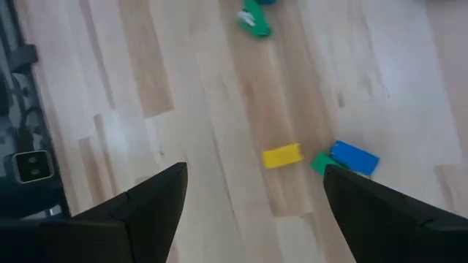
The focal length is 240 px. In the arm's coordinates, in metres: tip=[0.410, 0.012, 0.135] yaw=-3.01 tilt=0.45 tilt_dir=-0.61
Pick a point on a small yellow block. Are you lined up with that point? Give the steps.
Small yellow block: pixel (285, 155)
Going straight down, the gripper lands at: (290, 143)
Offset right in the image ≈ -0.005 m
Offset up in the image ≈ -0.012 m
Image right, in the arm's axes = (cos(yaw), sin(yaw)) = (cos(-3.01), sin(-3.01)) = (-0.991, -0.131)
Image up, in the arm's axes = (-sin(yaw), cos(yaw)) = (0.131, -0.991)
Move = offset right * image right + offset up * image up = -0.005 * (-0.991, -0.131) + (-0.012) * (0.131, -0.991) = (0.003, 0.013) m
Goal = tip + move = (0.410, 0.012) + (0.003, 0.013) = (0.413, 0.025) m
Distance to move = sqrt(0.003^2 + 0.013^2) = 0.013 m
Lined up (within 0.02 m)? 0.013 < 0.02, so yes
